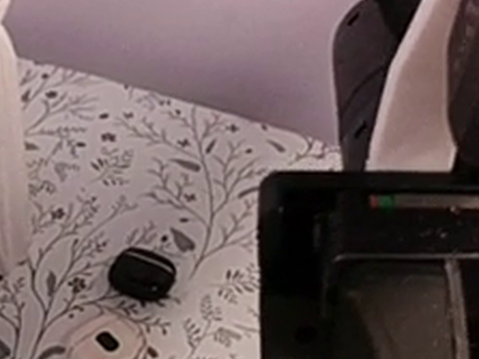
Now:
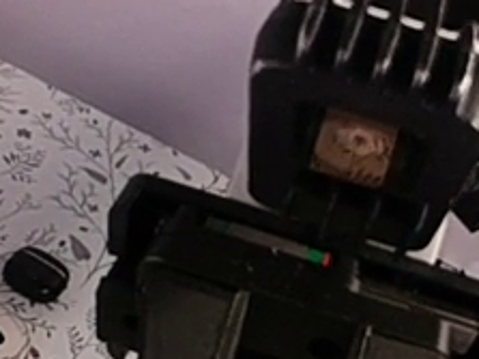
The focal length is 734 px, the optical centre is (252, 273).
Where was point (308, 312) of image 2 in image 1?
moved
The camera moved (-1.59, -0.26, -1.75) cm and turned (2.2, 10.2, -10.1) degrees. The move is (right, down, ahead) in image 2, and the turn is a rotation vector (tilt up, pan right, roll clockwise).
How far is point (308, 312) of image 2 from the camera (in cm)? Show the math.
Match in image 1: it moved, so can't triangulate
Depth ~ 15.5 cm
